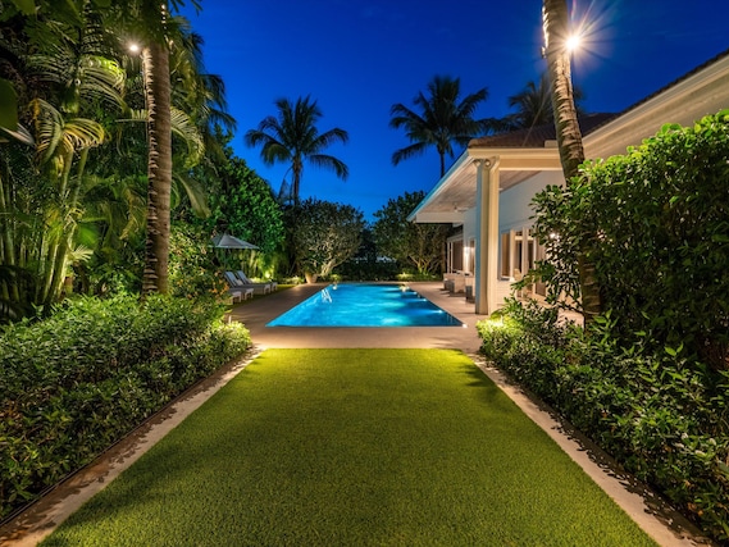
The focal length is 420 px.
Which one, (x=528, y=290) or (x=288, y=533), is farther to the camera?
(x=528, y=290)

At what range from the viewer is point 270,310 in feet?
43.9

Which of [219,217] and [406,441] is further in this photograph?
[219,217]

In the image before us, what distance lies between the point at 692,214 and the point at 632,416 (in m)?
1.67

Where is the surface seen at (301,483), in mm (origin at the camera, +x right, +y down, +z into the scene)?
(-476, 1586, 3168)

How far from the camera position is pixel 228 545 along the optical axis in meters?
2.51

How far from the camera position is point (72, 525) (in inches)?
104

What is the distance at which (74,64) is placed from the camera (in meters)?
6.06

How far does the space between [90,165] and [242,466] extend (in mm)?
8430

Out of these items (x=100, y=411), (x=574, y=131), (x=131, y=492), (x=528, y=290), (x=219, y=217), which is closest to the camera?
(x=131, y=492)

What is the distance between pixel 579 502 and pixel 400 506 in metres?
1.27

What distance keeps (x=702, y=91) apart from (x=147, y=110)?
8.03m

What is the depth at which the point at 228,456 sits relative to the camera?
3607 millimetres

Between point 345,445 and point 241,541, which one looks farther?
point 345,445

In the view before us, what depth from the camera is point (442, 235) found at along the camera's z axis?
28.7m

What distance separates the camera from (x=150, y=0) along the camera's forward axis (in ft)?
11.4

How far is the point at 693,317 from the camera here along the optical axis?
130 inches

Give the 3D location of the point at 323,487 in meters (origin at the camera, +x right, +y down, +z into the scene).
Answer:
(-0.31, 1.59, 3.12)

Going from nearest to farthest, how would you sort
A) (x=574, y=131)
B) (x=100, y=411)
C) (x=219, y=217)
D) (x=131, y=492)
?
(x=131, y=492), (x=100, y=411), (x=574, y=131), (x=219, y=217)

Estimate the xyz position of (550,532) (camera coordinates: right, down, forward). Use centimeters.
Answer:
(116, 162, 265)

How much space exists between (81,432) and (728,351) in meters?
5.32

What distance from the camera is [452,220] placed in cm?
2318

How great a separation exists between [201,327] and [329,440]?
3249mm
